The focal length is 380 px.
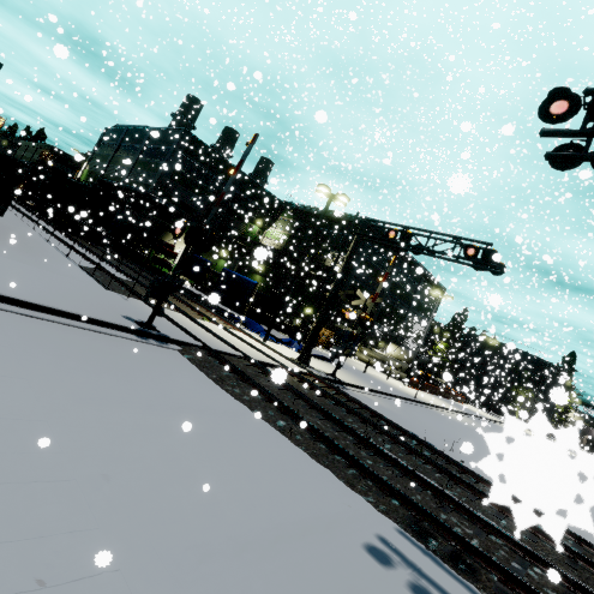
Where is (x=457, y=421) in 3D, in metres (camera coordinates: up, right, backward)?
(-9.66, 12.72, -30.39)

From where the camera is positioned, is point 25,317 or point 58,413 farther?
point 25,317

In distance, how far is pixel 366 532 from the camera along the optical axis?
6918mm

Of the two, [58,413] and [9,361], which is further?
[9,361]

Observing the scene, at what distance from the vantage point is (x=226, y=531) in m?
5.30

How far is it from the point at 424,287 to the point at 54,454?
5429 centimetres

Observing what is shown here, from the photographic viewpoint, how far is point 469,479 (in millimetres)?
13253

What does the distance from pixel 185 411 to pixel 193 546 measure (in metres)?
3.99

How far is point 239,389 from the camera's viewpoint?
38.3 ft

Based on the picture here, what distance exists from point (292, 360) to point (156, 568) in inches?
621

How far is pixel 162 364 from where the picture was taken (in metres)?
11.1

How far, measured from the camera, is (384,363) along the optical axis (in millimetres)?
44488

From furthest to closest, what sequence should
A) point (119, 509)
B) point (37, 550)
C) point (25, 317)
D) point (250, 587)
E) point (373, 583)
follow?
point (25, 317) > point (373, 583) > point (119, 509) > point (250, 587) > point (37, 550)

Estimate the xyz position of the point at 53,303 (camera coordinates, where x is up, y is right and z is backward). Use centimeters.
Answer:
(-11, -671, -1115)

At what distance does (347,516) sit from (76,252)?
23581 millimetres

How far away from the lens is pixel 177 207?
41.9 meters

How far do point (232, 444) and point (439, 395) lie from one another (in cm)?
4216

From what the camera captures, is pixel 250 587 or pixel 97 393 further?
pixel 97 393

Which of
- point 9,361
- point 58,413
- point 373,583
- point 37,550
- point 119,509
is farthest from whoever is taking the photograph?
point 9,361

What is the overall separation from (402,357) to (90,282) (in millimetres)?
39430

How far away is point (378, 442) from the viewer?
1311 centimetres

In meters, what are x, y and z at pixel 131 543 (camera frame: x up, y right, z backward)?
(-2.58, -1.73, -4.44)

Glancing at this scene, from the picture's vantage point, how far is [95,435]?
6149 millimetres
